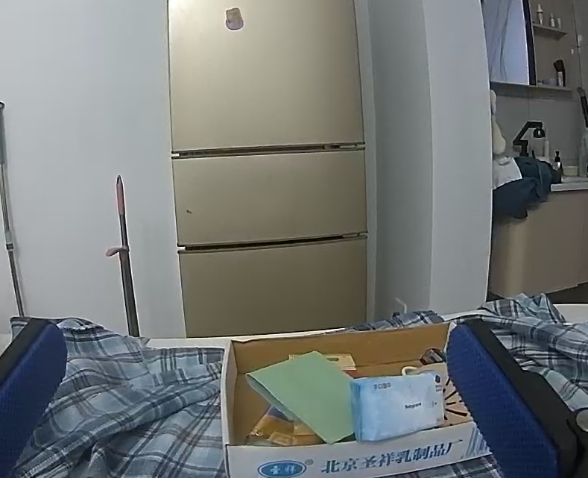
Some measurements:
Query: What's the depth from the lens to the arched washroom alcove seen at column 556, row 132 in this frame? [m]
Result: 1.95 m.
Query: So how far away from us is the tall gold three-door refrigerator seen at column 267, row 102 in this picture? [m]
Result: 1.16 m.
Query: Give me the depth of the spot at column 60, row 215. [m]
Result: 1.57 m.
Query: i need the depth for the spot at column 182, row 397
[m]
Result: 0.40 m.
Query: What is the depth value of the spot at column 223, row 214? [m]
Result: 1.20 m.
